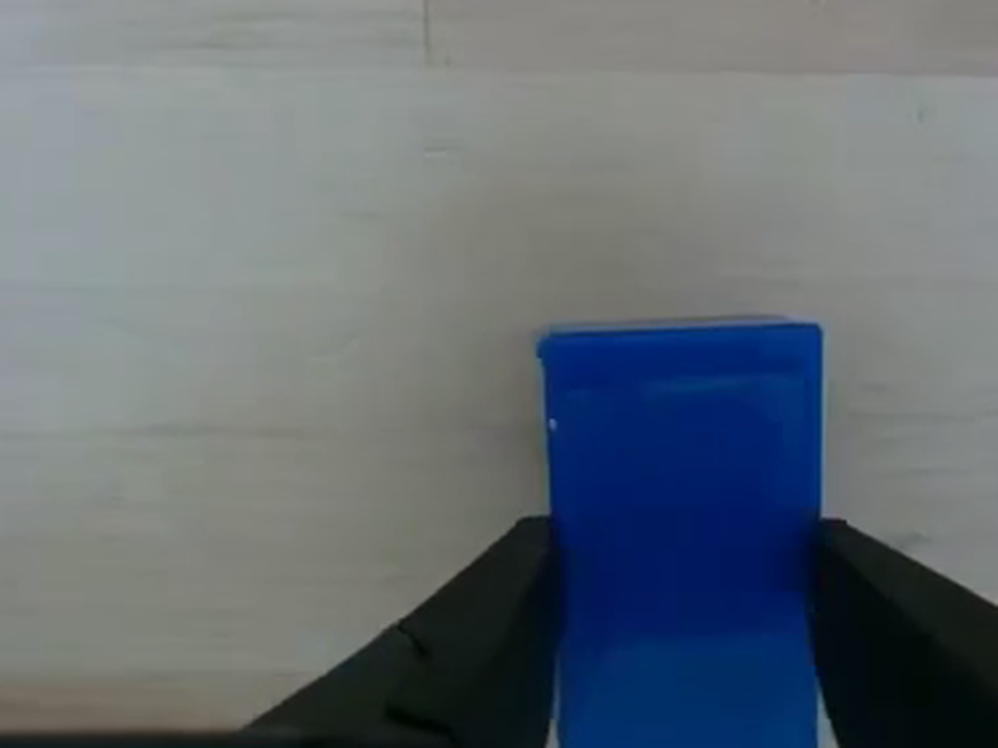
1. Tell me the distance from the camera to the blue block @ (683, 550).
Around 0.105 metres
